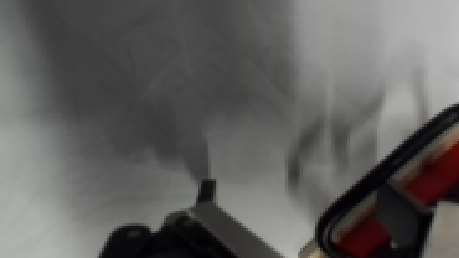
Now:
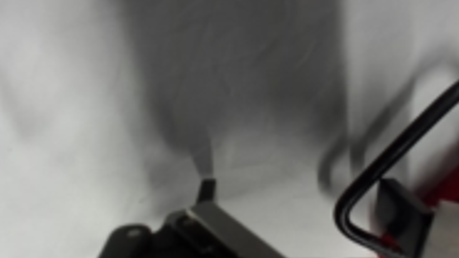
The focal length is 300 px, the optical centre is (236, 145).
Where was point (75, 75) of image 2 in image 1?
out of view
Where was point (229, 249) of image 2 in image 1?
on the gripper
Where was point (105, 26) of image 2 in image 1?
out of view
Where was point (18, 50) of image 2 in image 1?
out of view
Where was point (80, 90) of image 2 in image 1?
out of view
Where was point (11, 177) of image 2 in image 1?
out of view
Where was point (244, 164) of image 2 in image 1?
[43, 68]
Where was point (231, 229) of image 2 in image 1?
on the gripper
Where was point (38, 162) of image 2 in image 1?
out of view
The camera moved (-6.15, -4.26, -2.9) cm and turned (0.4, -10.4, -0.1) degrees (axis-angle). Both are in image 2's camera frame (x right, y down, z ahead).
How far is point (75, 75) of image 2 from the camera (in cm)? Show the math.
Match in image 1: out of view, so can't triangulate
Depth by eye ≈ 14.5 cm
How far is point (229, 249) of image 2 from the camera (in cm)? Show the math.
Match in image 1: it moves with the camera, so can't triangulate
Depth by eye ≈ 8.7 cm
